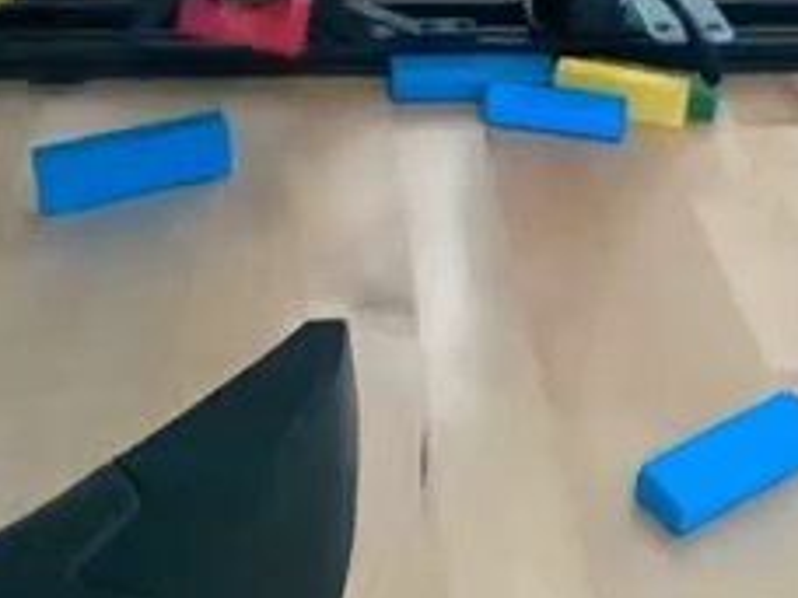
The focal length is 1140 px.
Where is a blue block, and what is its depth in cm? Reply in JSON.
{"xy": [113, 166], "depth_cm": 53.1}
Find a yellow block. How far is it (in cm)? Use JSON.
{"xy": [652, 92], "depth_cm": 61.8}
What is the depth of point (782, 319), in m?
0.50
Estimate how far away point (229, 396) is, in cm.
8.6
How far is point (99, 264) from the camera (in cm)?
50.3
